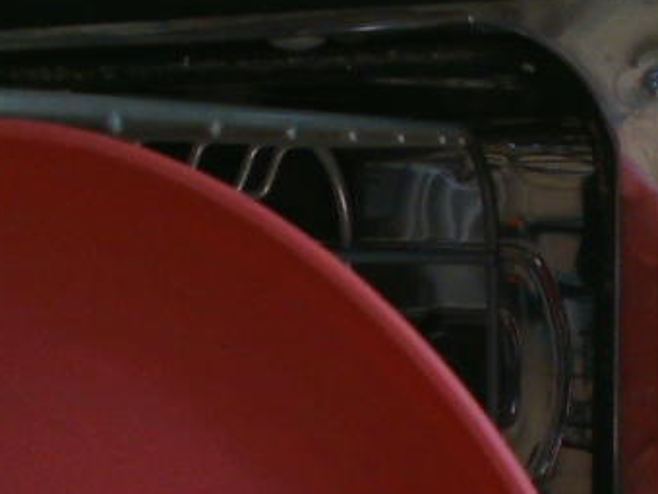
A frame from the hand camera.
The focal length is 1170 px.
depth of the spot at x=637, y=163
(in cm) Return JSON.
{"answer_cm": 32.0}
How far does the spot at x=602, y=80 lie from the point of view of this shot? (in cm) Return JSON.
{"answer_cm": 32.1}
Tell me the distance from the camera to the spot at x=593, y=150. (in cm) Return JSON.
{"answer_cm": 33.6}
